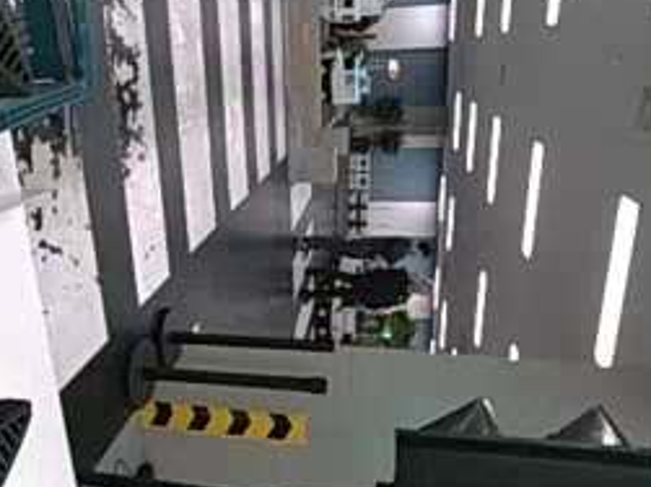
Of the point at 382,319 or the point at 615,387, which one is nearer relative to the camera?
the point at 615,387

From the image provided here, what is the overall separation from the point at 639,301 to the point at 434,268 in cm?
979.9

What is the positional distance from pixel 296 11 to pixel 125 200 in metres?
4.814

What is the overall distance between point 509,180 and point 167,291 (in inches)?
220.39

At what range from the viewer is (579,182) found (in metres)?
4.955

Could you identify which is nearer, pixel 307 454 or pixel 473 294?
pixel 307 454

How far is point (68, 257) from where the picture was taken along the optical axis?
75.73 inches

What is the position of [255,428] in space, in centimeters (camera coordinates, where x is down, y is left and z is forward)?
(83.9, 32.0, 251.0)

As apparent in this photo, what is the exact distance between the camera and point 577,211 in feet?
16.324

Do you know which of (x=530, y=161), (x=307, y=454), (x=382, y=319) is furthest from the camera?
(x=382, y=319)

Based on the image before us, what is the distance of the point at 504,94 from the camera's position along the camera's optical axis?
309.31 inches

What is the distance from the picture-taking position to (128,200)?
241.3 centimetres

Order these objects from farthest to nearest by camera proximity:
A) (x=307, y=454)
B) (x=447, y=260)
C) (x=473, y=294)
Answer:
(x=447, y=260), (x=473, y=294), (x=307, y=454)

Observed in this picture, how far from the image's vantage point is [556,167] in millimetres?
5588

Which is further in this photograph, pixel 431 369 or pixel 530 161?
pixel 530 161

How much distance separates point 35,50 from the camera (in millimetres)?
360

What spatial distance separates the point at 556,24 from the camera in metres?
5.758

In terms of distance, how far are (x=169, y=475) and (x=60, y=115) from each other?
1.778m

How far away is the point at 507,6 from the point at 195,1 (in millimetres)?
5859

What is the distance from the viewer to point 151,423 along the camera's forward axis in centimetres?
255.4

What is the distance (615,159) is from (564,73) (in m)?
1.558

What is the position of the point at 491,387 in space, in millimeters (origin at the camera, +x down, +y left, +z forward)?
(706, -793, 2887)

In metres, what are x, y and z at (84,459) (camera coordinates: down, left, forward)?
(0.849, 0.938, 2.064)
